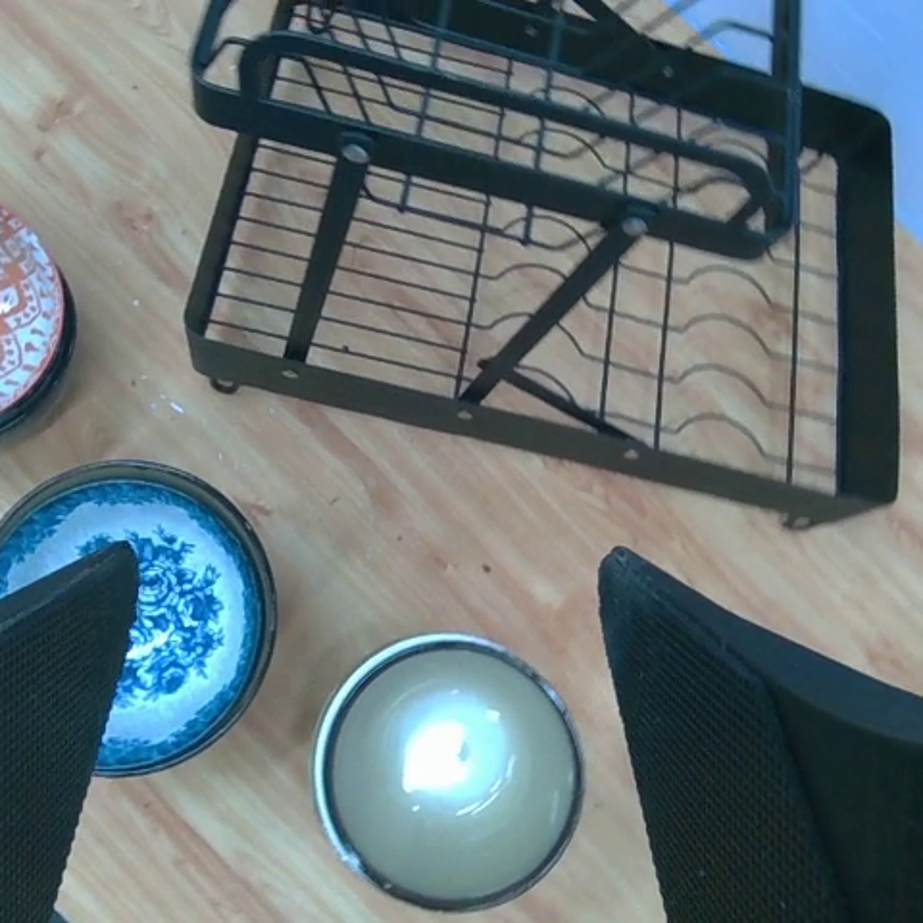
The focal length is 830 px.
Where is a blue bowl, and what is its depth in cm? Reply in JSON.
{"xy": [120, 500], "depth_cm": 36.4}
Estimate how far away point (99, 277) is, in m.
0.492
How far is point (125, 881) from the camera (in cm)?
40.6
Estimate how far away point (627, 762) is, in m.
0.467
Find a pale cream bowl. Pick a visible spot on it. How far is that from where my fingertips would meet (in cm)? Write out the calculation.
Where the fingertips would meet: pixel (365, 565), depth ≈ 14.9 cm
Pale cream bowl: pixel (449, 748), depth ≈ 36.8 cm
Ahead = object depth - fingertip depth = 36.8 - 14.9 = 21.9 cm
Right of the fingertips ≈ 2.9 cm
Down from the fingertips ≈ 11.1 cm
Total distance = √(ahead² + right² + down²) = √(21.9² + 2.9² + 11.1²) = 24.7 cm
